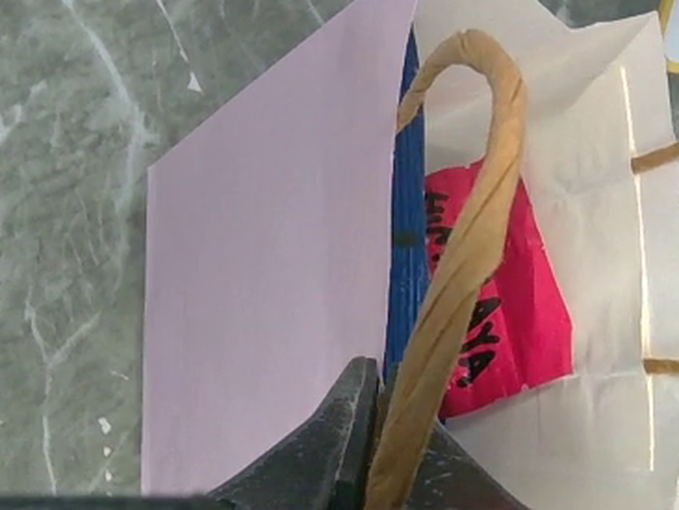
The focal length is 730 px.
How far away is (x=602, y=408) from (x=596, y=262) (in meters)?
0.044

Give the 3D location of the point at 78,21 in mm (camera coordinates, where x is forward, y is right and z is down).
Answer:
(353, -119, -107)

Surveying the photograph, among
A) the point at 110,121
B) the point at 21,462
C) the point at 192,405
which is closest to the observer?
the point at 192,405

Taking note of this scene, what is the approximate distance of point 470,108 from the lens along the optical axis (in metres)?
0.230

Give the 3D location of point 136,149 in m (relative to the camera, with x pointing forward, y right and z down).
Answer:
(0.349, -0.093, -0.048)

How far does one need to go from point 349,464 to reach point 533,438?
0.465 feet

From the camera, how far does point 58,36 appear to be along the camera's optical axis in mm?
348

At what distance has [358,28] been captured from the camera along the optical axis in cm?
17.5

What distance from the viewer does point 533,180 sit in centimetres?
22.8

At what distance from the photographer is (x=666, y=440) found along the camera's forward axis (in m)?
0.195

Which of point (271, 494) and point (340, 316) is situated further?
point (340, 316)

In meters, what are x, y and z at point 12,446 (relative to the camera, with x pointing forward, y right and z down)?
(0.309, -0.134, 0.079)

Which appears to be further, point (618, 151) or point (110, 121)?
point (110, 121)

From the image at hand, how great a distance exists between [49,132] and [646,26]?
0.255 m

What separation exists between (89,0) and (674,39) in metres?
0.324

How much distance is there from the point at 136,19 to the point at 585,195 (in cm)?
24.2

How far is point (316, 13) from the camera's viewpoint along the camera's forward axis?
0.392 metres

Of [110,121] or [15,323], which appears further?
[110,121]

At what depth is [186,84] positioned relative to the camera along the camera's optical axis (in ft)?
1.190

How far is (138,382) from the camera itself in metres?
0.329

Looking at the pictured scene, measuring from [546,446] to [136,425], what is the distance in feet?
0.616

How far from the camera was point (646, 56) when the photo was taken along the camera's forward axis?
20.4cm

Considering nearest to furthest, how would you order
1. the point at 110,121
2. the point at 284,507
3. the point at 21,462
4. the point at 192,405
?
the point at 284,507, the point at 192,405, the point at 21,462, the point at 110,121
